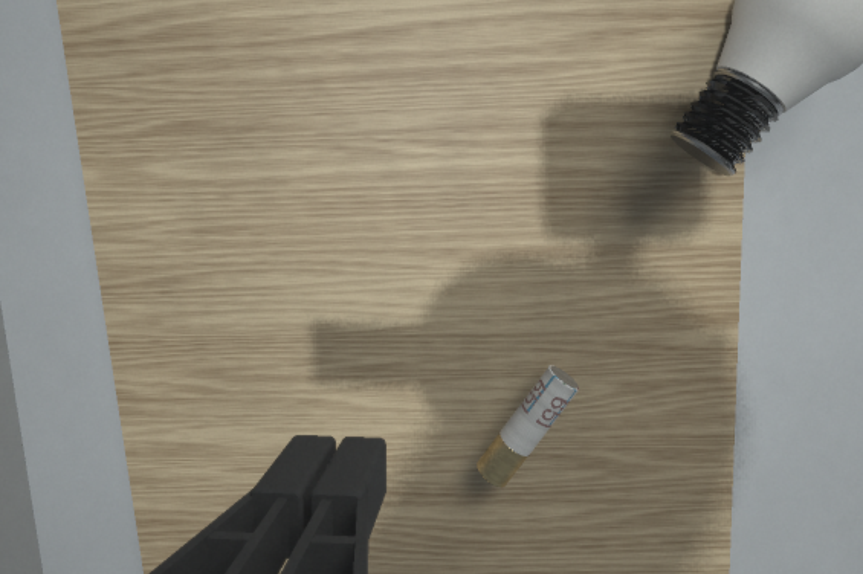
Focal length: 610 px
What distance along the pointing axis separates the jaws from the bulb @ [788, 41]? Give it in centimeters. About 8.3 cm along the axis.
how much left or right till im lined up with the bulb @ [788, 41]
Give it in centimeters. Best guess: 11.4 cm right.
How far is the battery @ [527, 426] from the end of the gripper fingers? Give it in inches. roughly 5.1 in
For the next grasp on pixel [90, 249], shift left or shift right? My answer: left.
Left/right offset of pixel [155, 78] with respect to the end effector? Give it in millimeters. For pixel [155, 78]: 100 mm left.
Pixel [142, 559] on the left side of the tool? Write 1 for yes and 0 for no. 1
